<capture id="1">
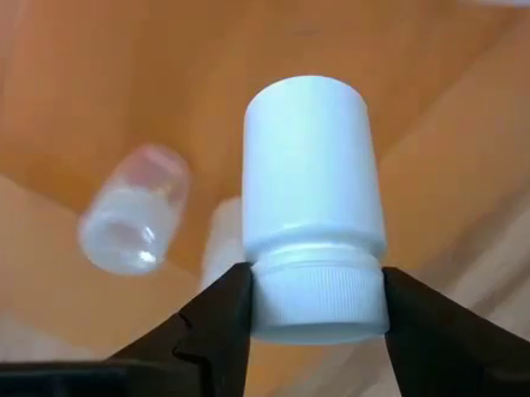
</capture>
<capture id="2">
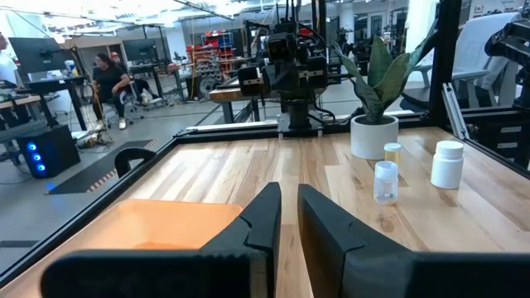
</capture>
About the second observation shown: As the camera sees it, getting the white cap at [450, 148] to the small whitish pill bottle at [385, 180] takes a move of 0.103 m left, 0.049 m down and 0.005 m back.
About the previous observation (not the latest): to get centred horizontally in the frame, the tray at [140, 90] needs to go right.
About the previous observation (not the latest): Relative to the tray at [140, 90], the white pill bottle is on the right in the image.
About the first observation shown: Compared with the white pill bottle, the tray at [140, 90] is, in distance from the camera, farther.
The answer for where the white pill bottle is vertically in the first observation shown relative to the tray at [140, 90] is down.
